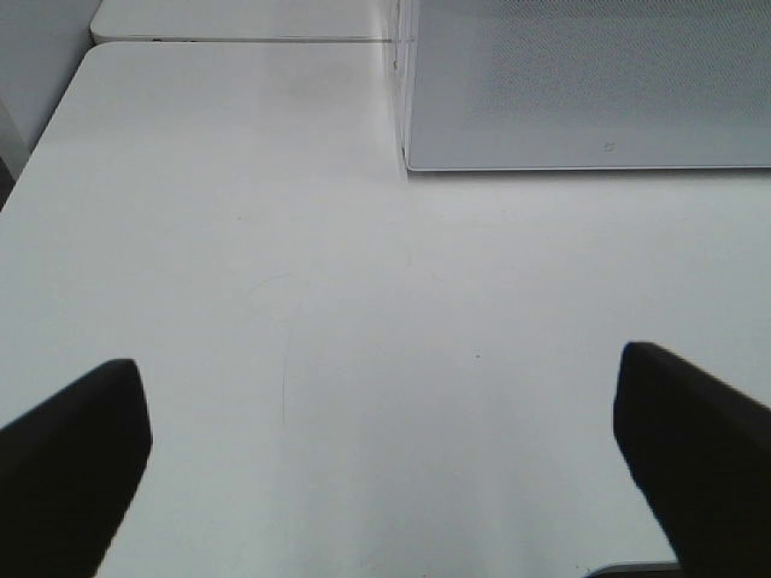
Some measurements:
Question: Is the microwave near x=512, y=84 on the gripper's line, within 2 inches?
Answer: No.

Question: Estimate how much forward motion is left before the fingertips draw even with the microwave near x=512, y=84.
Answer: About 15.0 inches.

